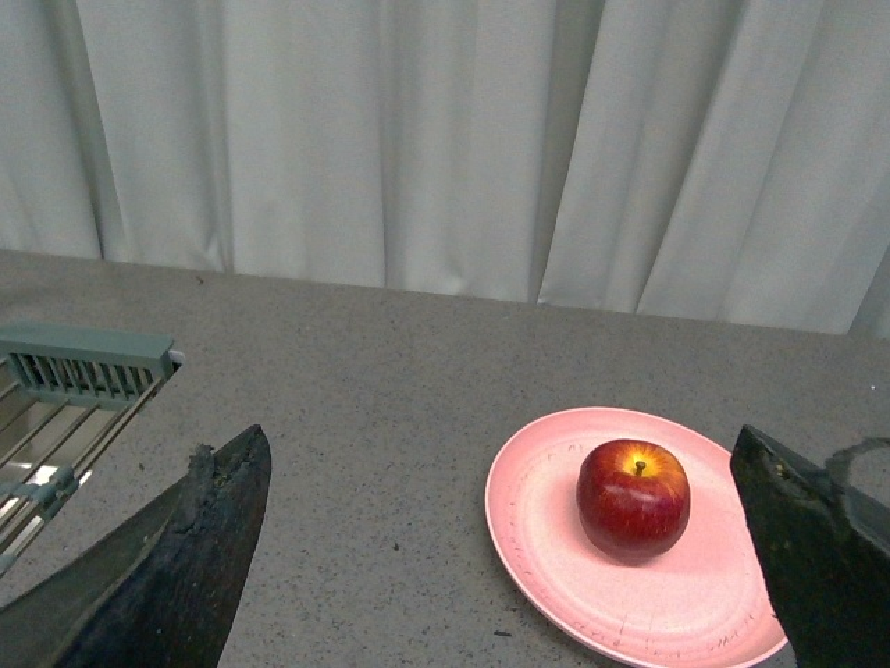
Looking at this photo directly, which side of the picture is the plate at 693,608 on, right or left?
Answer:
right
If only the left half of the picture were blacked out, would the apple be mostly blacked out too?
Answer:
no
